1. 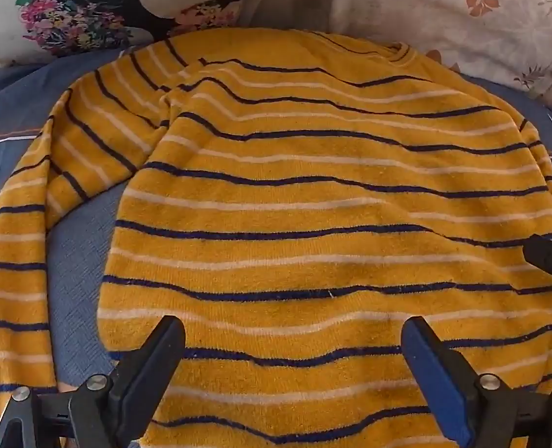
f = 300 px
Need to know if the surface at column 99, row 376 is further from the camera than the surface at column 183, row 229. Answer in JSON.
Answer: {"answer": false}
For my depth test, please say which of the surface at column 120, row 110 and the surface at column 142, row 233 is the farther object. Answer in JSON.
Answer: {"answer": "surface at column 120, row 110"}
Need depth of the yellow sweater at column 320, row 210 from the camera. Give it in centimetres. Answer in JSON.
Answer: {"answer_cm": 17.9}
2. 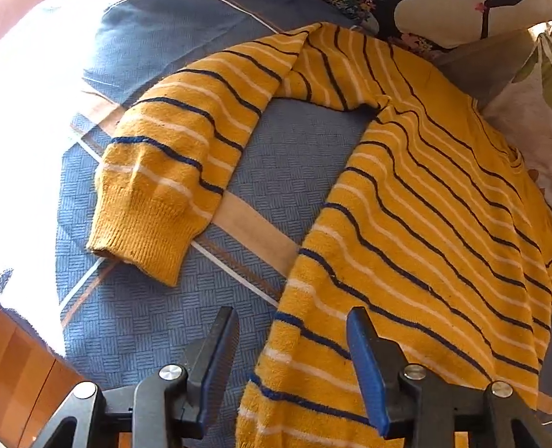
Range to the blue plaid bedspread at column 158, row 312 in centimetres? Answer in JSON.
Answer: {"answer_cm": 16.0}
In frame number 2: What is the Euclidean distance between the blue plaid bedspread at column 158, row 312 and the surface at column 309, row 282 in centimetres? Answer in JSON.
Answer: {"answer_cm": 9.0}
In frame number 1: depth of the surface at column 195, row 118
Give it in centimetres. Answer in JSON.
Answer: {"answer_cm": 18.5}
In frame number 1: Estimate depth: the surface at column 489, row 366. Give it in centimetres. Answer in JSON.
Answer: {"answer_cm": 13.3}
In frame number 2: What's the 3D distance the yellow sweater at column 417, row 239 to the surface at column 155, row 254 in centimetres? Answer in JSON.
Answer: {"answer_cm": 19.5}
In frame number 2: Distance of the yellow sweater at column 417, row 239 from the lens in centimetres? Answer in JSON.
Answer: {"answer_cm": 22.6}
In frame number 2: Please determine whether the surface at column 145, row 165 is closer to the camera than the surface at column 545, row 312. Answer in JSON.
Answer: {"answer": true}
